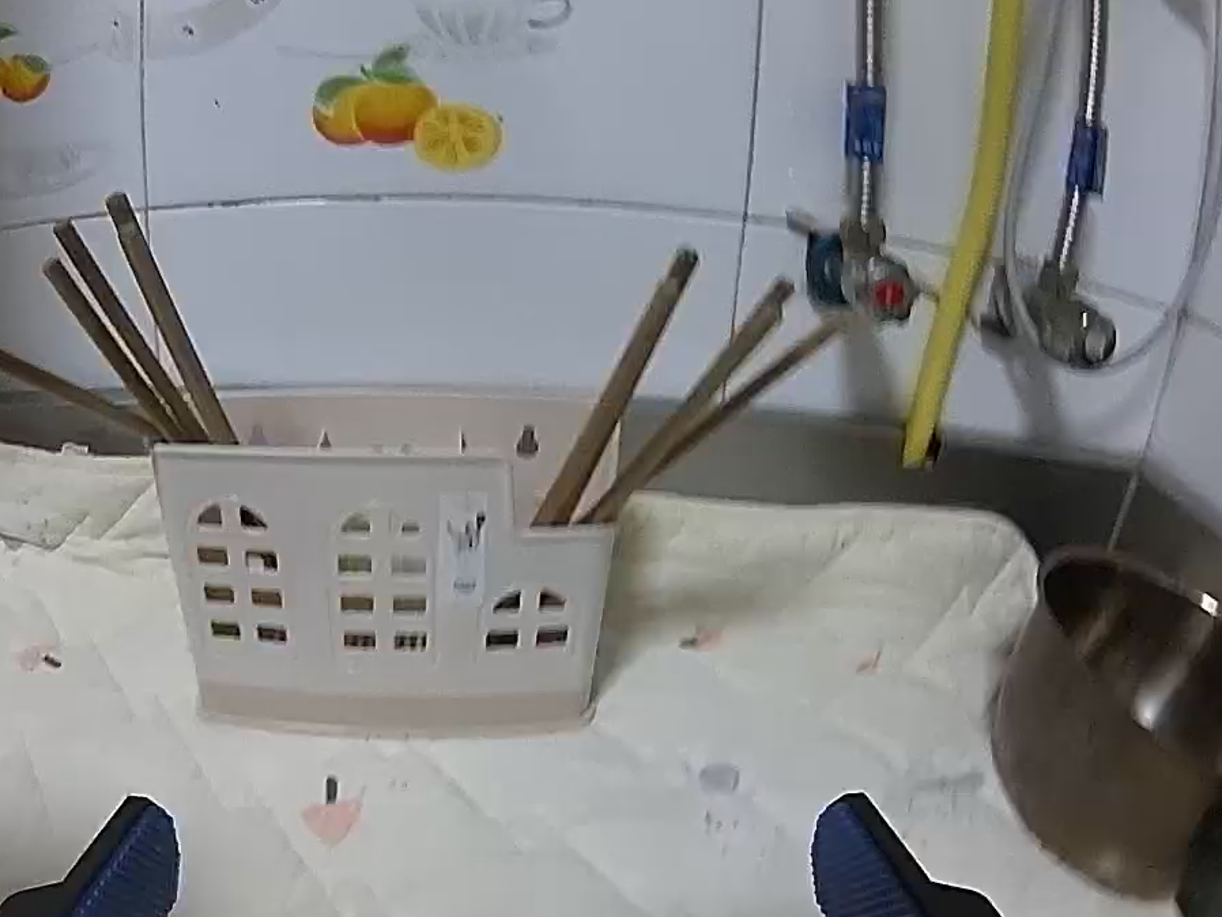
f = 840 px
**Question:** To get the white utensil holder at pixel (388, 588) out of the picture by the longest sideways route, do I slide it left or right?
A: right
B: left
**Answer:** A

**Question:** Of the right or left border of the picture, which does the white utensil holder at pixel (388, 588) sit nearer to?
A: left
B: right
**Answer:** A

